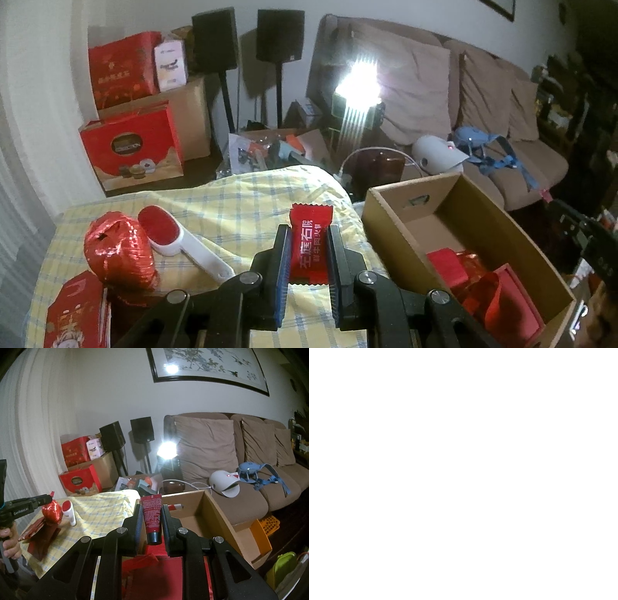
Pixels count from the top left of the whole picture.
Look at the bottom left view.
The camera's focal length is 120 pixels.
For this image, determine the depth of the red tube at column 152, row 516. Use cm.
About 12.0 cm from the camera.
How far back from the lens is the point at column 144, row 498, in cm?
I'd estimate 14.1 cm.
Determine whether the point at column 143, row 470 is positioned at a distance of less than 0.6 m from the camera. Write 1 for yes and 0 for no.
0
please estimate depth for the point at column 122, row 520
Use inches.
Maybe 13.9 in.
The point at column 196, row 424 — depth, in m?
Maybe 0.869 m.
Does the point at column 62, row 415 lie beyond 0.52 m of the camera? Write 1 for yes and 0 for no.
1
